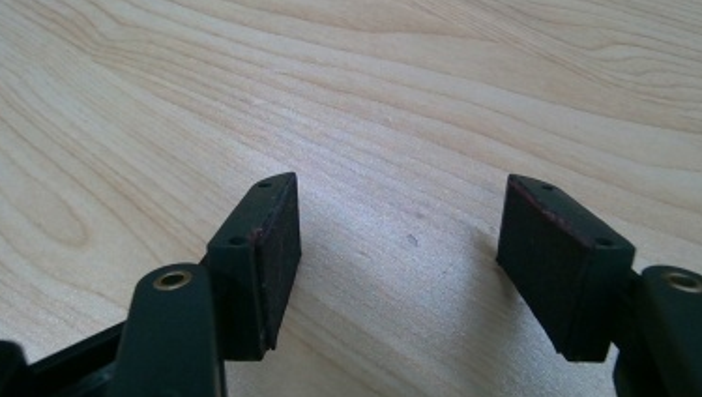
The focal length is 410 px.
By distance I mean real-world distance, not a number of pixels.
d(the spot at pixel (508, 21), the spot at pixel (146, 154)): 139 mm
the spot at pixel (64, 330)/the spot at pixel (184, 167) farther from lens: The spot at pixel (184, 167)
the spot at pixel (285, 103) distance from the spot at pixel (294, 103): 3 mm
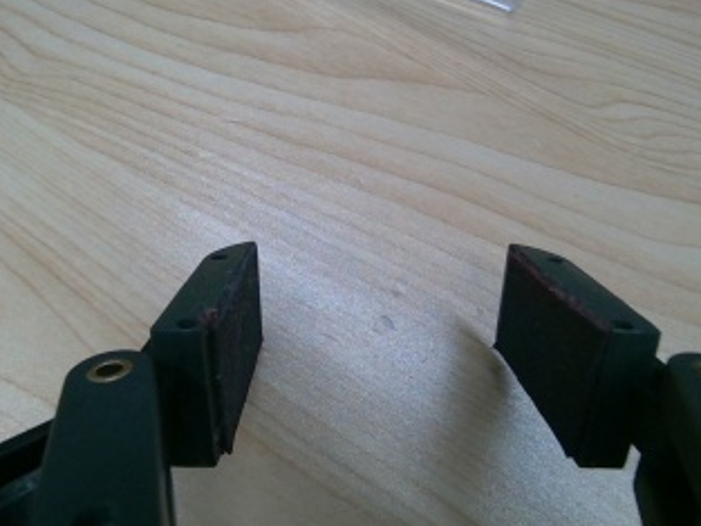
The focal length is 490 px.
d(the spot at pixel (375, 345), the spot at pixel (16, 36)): 151 mm
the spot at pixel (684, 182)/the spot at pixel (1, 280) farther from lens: The spot at pixel (684, 182)
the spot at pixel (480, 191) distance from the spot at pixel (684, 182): 64 mm
